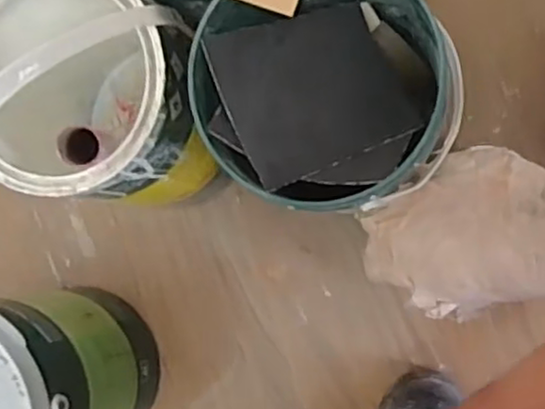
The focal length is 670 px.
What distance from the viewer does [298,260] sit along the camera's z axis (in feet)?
2.11

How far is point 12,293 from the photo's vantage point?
0.71 m

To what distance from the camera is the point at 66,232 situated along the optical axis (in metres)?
0.70

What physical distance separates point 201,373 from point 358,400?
0.508ft

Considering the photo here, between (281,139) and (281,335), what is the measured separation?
250 mm

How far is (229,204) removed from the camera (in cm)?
67.0

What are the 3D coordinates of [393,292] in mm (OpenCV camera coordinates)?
(118, 84, 624)

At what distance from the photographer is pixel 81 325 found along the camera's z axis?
1.982 feet

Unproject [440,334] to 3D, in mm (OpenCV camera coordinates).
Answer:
(161, 123, 613)

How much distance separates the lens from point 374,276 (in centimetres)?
53.7

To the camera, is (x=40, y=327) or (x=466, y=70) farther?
(x=466, y=70)

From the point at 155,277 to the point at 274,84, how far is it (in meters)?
0.29

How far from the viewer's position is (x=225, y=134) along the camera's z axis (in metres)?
0.47

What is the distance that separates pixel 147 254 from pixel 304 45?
29.3cm

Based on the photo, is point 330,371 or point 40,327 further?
point 330,371

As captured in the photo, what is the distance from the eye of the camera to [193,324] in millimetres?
666

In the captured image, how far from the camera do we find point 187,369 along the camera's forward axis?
2.182 ft

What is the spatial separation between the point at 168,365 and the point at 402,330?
23.1 cm

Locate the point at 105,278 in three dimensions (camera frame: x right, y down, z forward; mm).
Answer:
(-161, 76, 693)

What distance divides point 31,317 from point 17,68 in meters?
0.21
